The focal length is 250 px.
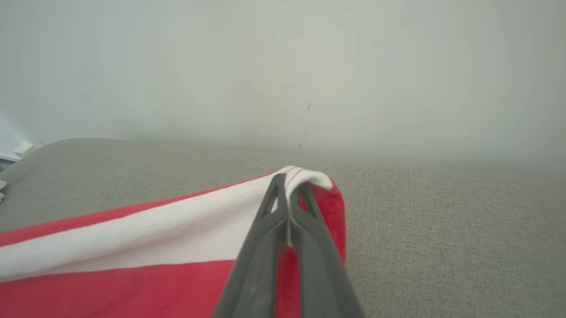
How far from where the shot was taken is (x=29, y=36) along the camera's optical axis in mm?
556

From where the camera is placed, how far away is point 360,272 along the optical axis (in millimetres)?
181

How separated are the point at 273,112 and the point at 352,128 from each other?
0.463ft

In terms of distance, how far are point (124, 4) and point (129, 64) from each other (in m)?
0.109

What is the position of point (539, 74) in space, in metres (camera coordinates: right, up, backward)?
(0.306, 0.102, -0.271)

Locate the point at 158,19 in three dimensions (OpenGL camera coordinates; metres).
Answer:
(-0.199, 0.224, -0.418)

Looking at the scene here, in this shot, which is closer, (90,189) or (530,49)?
(530,49)

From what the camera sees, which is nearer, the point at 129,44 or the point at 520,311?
the point at 520,311

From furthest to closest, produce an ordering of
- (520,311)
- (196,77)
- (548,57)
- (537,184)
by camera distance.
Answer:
(196,77) > (548,57) > (537,184) > (520,311)

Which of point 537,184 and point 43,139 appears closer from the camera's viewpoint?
point 537,184

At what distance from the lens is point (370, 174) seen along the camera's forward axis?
0.269 metres

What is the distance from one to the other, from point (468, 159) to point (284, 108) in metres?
0.308

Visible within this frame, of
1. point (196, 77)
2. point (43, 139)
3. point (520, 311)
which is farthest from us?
point (43, 139)

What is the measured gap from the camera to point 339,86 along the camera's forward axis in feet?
1.233

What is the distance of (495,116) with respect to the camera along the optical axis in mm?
317

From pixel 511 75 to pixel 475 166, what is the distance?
146 mm

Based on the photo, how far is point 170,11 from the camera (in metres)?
0.403

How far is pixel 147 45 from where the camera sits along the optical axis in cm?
45.8

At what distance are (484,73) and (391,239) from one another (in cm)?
25.7

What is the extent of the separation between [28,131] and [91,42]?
2.002ft

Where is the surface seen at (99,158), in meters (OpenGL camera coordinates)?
(-0.308, 0.000, -0.428)

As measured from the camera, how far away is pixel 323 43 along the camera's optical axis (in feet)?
1.140

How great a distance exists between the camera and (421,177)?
250 millimetres
